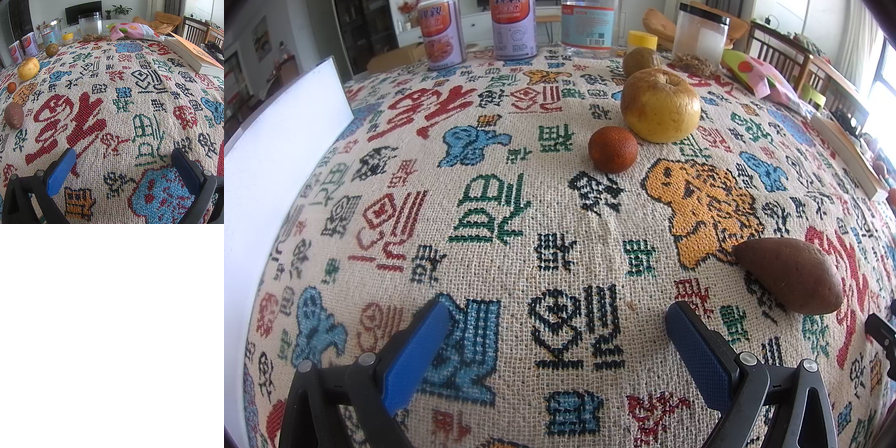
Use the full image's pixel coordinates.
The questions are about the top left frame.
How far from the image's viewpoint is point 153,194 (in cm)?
7.8

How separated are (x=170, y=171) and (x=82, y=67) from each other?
0.241m

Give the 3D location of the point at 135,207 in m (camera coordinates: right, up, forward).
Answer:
(0.019, -0.085, 0.072)

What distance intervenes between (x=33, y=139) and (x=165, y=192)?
17.2cm

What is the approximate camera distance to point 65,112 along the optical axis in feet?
0.494

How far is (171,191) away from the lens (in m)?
0.076

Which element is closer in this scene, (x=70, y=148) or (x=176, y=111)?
(x=70, y=148)

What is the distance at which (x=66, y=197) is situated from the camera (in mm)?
83

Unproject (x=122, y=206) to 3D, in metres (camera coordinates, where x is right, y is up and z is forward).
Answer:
(0.007, -0.085, 0.075)

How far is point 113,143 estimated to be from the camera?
0.385 ft

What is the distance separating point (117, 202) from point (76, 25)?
3.023 m

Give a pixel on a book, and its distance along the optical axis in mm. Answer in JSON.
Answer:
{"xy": [196, 56], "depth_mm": 195}

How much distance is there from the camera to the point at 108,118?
13.8cm

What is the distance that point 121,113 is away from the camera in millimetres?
141

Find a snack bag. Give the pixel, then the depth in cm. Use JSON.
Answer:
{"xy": [136, 31], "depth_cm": 30.7}

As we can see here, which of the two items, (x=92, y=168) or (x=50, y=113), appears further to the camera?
(x=50, y=113)

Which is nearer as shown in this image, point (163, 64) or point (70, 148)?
point (70, 148)

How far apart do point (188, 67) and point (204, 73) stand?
4.5 cm

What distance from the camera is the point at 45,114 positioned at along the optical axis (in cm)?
15.2
